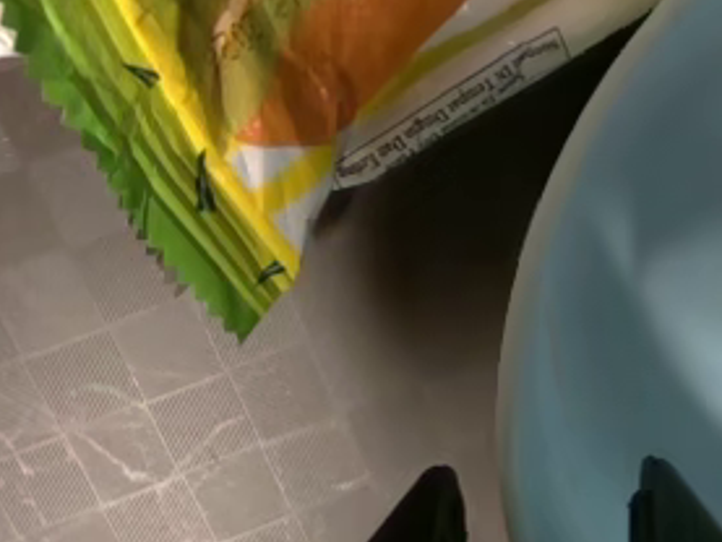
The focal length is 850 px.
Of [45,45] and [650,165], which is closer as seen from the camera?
[45,45]

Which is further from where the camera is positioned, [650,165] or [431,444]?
[431,444]

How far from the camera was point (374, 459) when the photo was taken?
0.14m

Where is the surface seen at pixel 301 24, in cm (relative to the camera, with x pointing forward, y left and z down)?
(9.8, 0.6, -2.8)

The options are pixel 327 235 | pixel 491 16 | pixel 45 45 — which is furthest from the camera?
pixel 327 235

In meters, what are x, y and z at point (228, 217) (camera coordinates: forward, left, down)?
(0.104, 0.015, -0.006)

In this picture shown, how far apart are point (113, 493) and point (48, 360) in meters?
0.02

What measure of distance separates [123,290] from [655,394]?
0.08m

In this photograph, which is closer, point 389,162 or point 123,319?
point 389,162

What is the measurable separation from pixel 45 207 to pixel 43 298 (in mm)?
13

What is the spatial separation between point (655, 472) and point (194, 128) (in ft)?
0.20

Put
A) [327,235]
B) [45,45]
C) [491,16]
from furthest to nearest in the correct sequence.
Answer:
[327,235]
[491,16]
[45,45]

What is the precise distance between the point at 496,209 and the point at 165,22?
0.185ft

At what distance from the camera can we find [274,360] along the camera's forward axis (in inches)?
5.23

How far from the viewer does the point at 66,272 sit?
13.1 centimetres

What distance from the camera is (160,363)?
0.438 feet

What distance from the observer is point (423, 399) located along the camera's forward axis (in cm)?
13.4

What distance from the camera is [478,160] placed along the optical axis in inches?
4.90

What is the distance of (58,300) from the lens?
13.2cm

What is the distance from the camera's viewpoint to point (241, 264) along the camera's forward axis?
0.11 metres

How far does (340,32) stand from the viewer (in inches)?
3.97

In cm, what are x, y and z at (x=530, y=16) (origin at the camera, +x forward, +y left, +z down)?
(10.7, -2.2, -3.3)

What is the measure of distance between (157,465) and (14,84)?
0.06m
